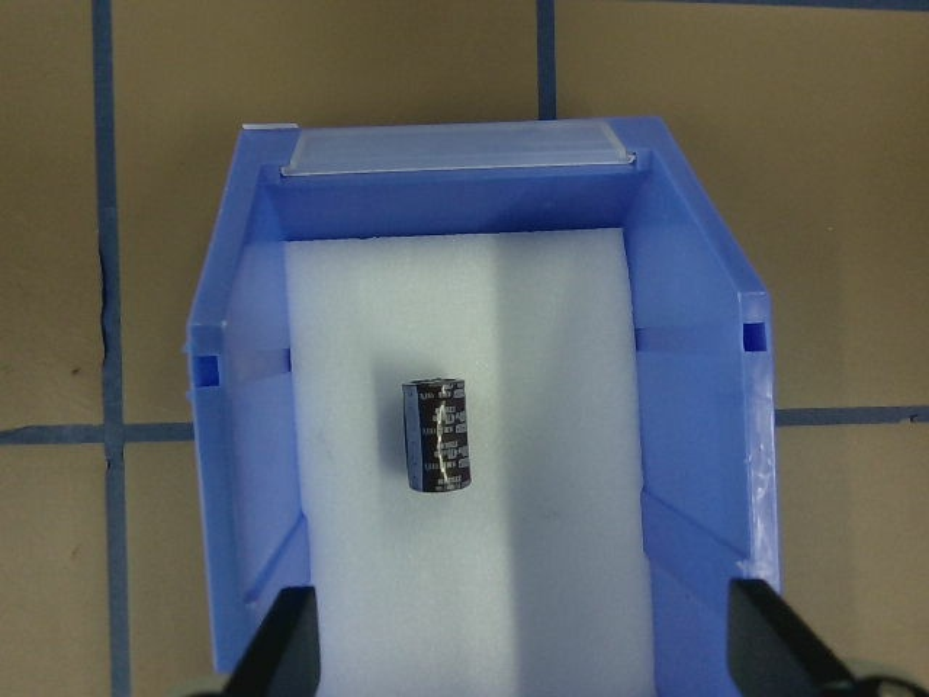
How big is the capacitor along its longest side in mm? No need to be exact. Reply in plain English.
It's about 53 millimetres long.
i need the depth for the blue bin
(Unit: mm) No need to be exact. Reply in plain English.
Approximately 312 millimetres.
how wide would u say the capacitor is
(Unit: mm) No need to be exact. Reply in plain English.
31 millimetres
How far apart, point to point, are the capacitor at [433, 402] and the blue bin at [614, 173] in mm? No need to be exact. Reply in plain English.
Close to 137 millimetres.
